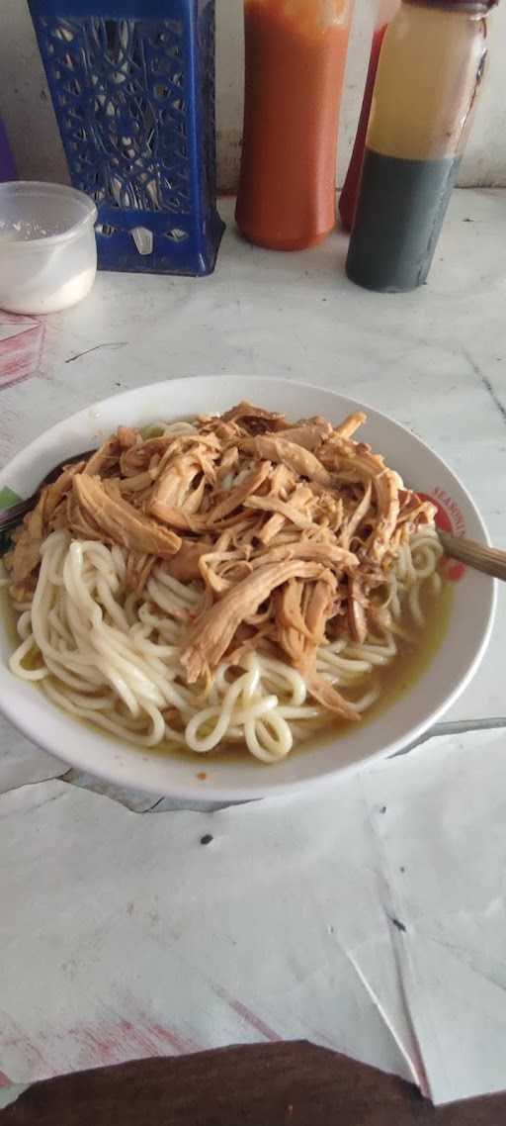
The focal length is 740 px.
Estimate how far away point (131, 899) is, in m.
0.26
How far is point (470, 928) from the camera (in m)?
0.25
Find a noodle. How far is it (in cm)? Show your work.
Position in the image: (151, 667)
Edges: (23, 643), (386, 663)
Size in pixels = sqrt((386 - 23)^2 + (663 - 643)^2) = 364 px
Real size ≈ 14.1 cm
Distance from the camera = focal length * real size / size in pixels = 740 * 14.1 / 364 = 28.7 cm
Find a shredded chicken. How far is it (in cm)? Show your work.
Position in the image: (242, 531)
Edges: (40, 498), (393, 559)
Size in pixels = sqrt((393 - 40)^2 + (559 - 498)^2) = 358 px
Real size ≈ 15.0 cm
Distance from the camera = focal length * real size / size in pixels = 740 * 15.0 / 358 = 31.0 cm
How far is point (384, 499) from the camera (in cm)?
31.4
